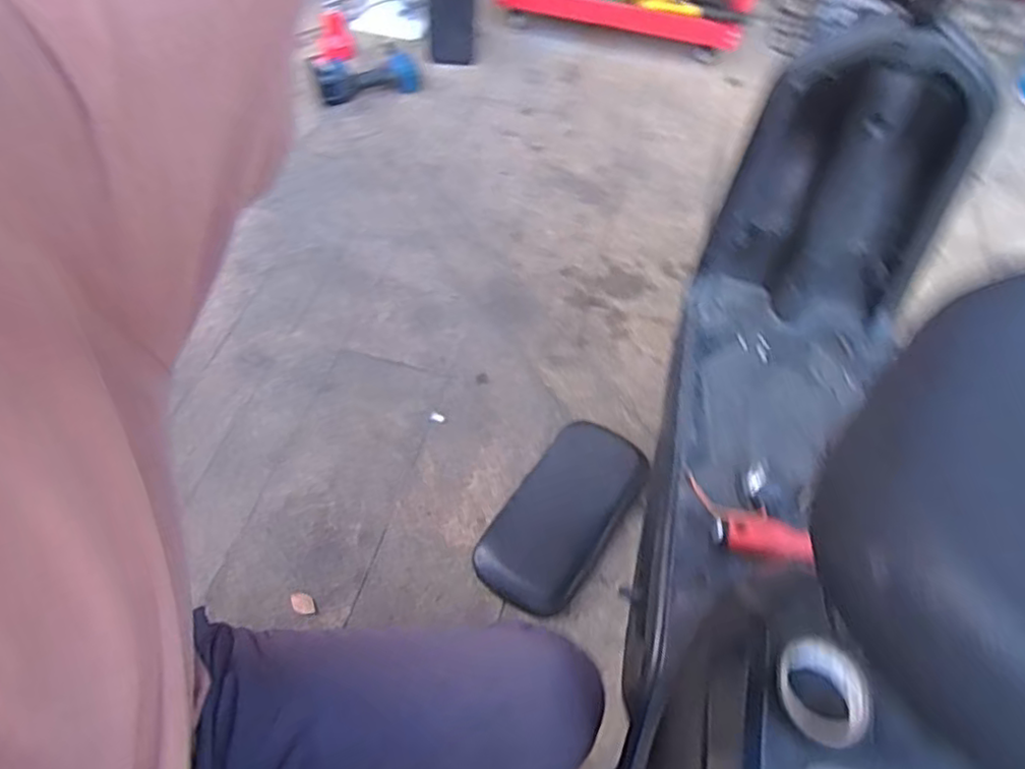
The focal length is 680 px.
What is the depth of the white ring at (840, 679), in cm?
40.9
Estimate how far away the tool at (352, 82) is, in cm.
162.2
